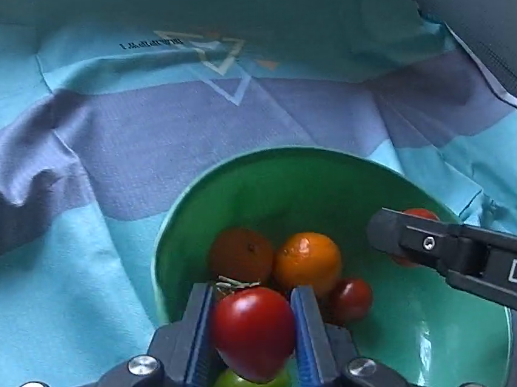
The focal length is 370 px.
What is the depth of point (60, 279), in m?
0.20
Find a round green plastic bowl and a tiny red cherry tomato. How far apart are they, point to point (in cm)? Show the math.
Round green plastic bowl: at (469, 352), depth ≈ 19.2 cm
Tiny red cherry tomato: at (351, 298), depth ≈ 22.8 cm
Difference in the image plane ≈ 8.0 cm
Depth difference = 22.8 - 19.2 = 3.6 cm
Total distance = √(difference in the image plane² + depth difference²) = √(8.0² + 3.6²) = 8.8 cm
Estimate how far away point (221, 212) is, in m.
0.23
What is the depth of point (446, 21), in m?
0.59
